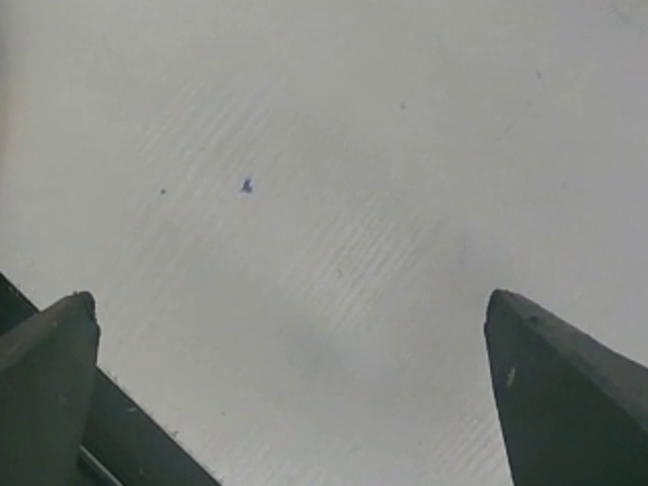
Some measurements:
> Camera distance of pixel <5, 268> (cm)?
36.6cm.
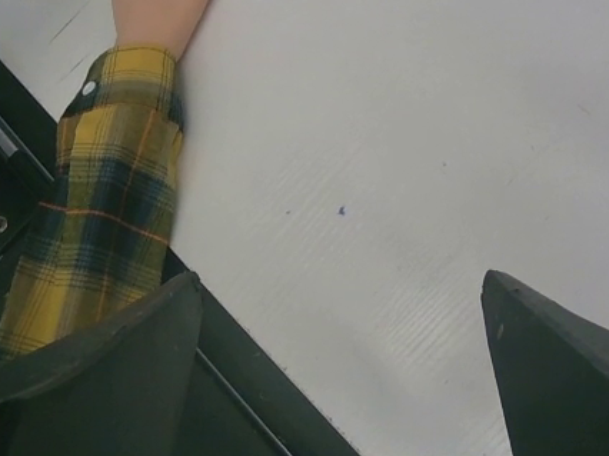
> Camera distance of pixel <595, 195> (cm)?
34.5cm.
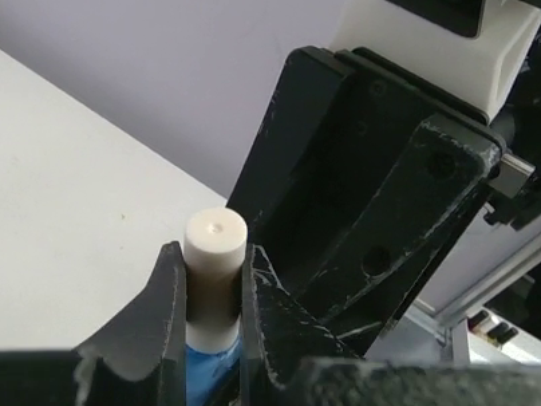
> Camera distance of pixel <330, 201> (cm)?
19.2cm.
